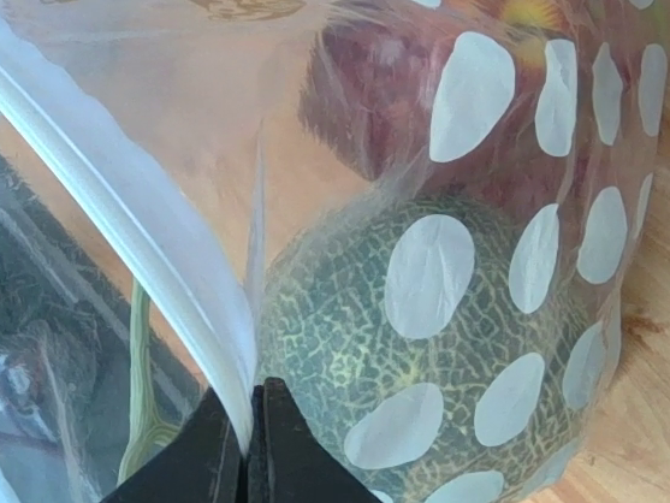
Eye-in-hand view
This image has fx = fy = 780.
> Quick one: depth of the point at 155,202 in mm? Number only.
115
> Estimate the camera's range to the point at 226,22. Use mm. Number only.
160
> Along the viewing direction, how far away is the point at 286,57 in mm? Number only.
162
